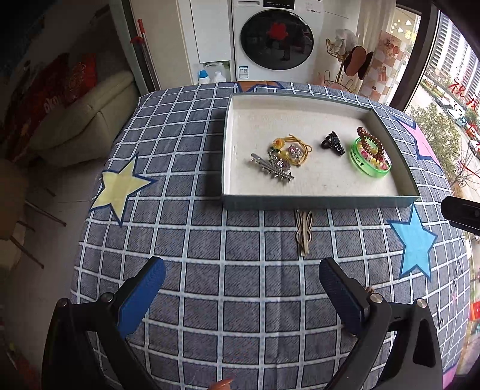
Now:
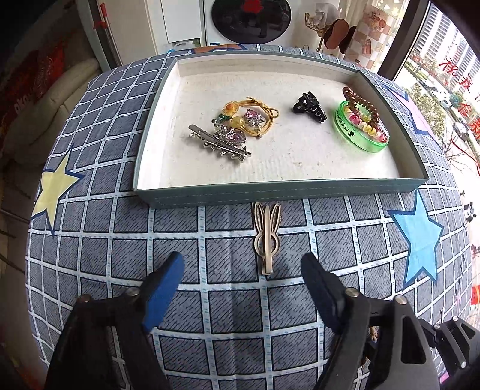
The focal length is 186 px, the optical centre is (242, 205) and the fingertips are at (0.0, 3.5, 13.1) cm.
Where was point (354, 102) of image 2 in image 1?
[365, 139]
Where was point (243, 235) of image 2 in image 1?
[289, 230]
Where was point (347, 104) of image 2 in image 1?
[360, 141]
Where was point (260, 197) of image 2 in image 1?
[300, 206]
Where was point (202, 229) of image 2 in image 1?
[262, 225]
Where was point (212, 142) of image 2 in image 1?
[268, 167]
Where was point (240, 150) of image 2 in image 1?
[287, 174]
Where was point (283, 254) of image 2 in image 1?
[314, 244]
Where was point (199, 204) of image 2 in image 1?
[260, 208]
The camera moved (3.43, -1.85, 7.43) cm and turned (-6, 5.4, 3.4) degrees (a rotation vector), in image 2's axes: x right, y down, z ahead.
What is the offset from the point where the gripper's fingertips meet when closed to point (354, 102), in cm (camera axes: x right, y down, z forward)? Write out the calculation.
Same point in image 1: (365, 139)
Lens distortion: too large to triangulate
Depth ≈ 16.0 cm
Right of the camera ≈ 12.9 cm
Down from the camera ≈ -11.8 cm
Offset = (right, down, depth) − fingertips = (12.9, -11.8, 16.0) − (0.0, 3.5, 13.1) = (12.9, -15.3, 2.9) cm
Between the fingers? no
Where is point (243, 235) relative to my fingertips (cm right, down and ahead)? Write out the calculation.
Same point in image 1: (289, 230)
Lens distortion: too large to triangulate
Depth ≈ 13.9 cm
Right of the camera = (x − centre x) × depth / focal length = (243 − 242) × 13.9 / 186 = 0.1 cm
Down from the camera = (y − centre y) × depth / focal length = (235 − 205) × 13.9 / 186 = 2.2 cm
Offset = (right, down, depth) − fingertips = (0.1, 2.2, 13.9) − (0.0, 3.5, 13.1) = (0.1, -1.3, 0.8) cm
Between the fingers? maybe
